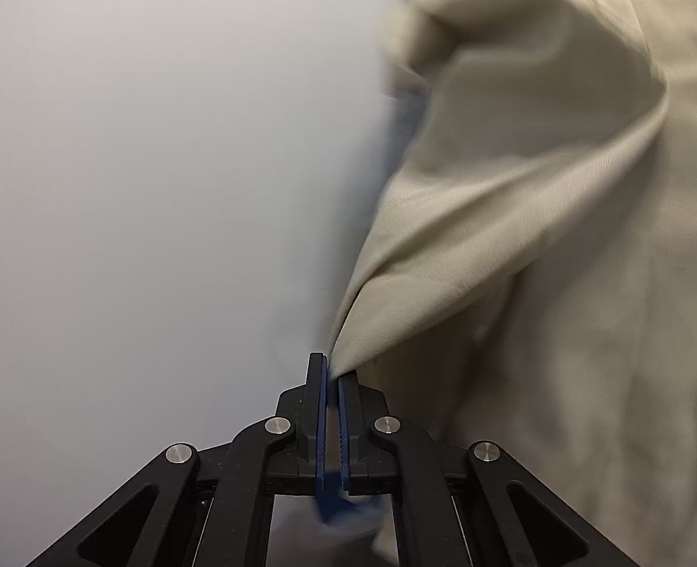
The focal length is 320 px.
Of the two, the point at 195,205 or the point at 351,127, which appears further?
the point at 351,127

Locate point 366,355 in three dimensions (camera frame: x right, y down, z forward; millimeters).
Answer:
(6, 24, 107)

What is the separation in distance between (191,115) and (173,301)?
0.285ft

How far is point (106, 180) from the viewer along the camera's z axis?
108 millimetres

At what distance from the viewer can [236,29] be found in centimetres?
12.4

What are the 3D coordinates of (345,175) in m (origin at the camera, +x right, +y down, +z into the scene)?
(-0.001, -0.059, 0.170)

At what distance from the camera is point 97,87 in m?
0.097

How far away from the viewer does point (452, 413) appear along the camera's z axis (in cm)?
15.2

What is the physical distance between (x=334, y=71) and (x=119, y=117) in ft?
0.396

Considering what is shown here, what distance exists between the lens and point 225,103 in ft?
0.424

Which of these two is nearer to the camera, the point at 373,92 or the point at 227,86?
the point at 227,86

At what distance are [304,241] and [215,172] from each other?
0.056m

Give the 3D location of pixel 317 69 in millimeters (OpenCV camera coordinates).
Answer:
(-16, -122, 153)

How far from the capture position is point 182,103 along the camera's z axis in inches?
4.63

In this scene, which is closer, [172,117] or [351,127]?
[172,117]

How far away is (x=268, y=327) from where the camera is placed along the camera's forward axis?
154 mm

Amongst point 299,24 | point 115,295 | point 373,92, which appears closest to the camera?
point 115,295

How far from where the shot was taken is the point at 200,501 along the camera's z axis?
0.059 metres

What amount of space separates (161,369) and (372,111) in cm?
18.3

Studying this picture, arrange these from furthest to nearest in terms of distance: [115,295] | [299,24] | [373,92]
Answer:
[373,92] → [299,24] → [115,295]

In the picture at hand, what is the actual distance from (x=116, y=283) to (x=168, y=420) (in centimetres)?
7.0

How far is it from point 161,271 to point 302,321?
75 millimetres

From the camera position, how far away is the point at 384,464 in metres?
0.069
